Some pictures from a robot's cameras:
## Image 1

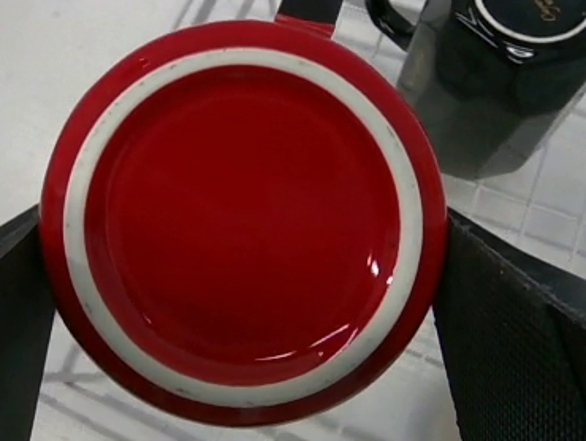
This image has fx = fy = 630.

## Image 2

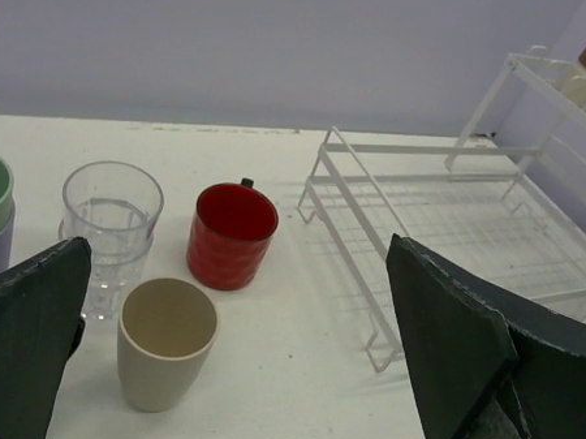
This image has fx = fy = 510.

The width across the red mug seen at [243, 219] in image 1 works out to 3.1 inches.
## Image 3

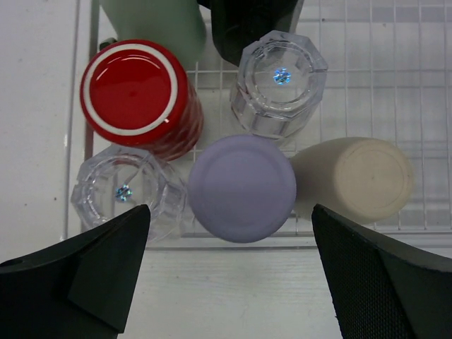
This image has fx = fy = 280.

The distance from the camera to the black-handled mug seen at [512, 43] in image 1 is 9.0 inches.
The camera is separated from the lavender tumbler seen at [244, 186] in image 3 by 6.0 inches.
